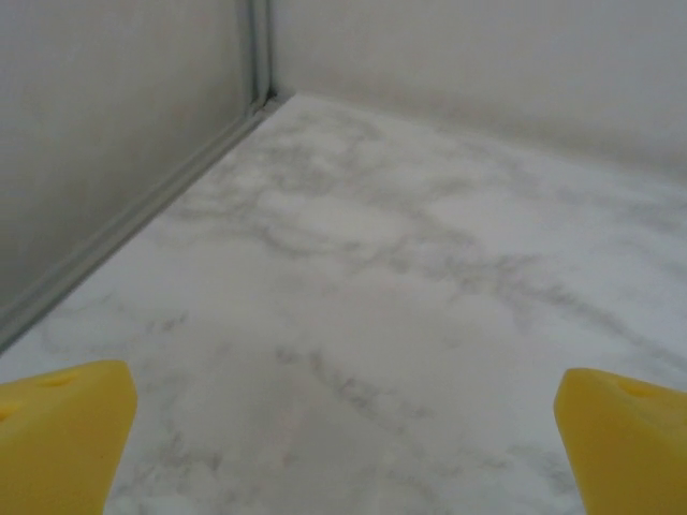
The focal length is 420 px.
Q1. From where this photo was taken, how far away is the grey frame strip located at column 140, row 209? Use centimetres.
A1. 35.2 centimetres

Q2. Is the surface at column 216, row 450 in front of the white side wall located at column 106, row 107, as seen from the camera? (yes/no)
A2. Yes

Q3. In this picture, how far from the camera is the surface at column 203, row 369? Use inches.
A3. 9.5 inches

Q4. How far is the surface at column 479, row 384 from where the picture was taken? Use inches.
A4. 9.8 inches

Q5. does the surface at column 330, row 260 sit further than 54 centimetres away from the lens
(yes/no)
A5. No

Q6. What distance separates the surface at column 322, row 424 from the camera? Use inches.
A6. 8.9 inches

